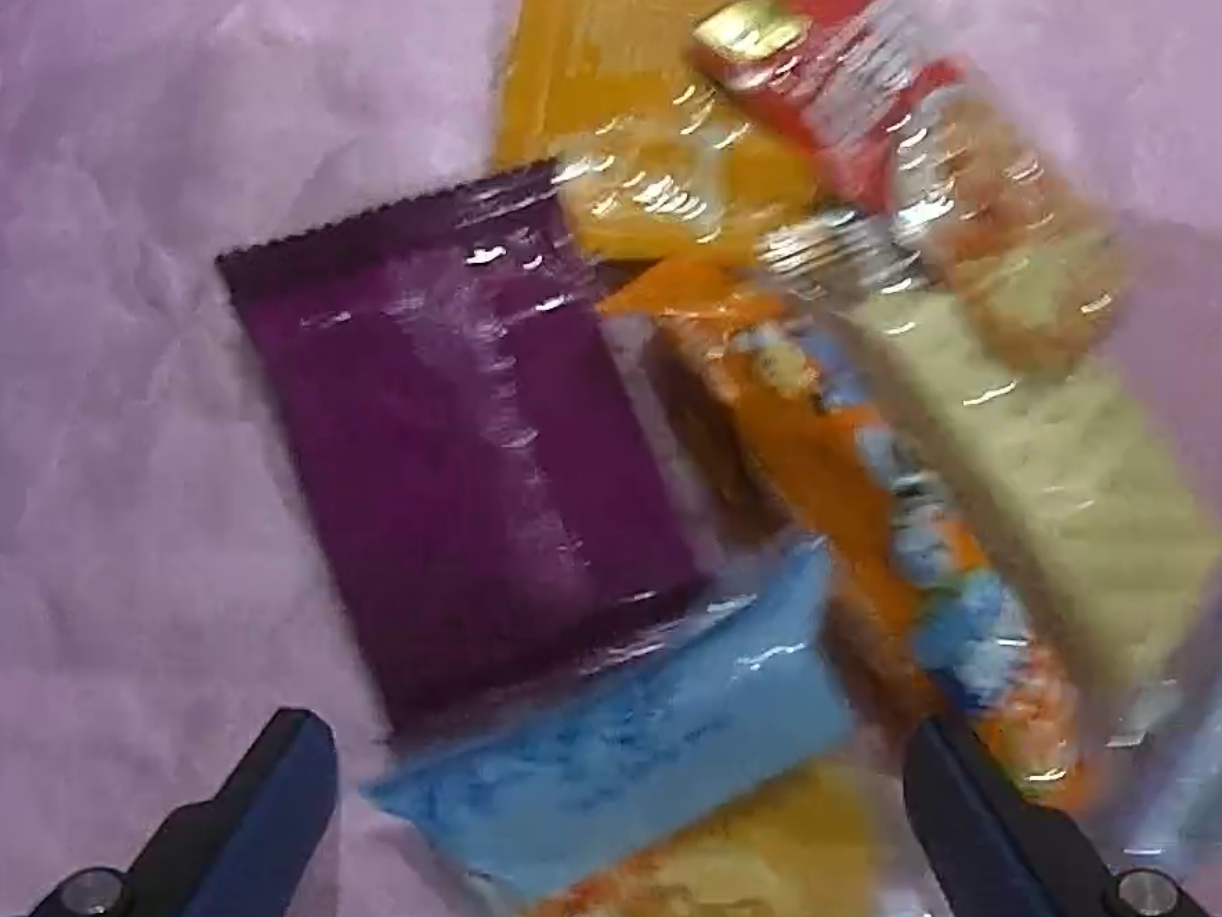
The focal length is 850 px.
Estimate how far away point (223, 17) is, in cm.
12.4
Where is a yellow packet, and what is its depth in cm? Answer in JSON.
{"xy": [603, 72], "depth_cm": 13.0}
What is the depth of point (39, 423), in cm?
10.6
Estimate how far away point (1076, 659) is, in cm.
11.8
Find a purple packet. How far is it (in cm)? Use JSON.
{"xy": [465, 446], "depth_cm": 11.2}
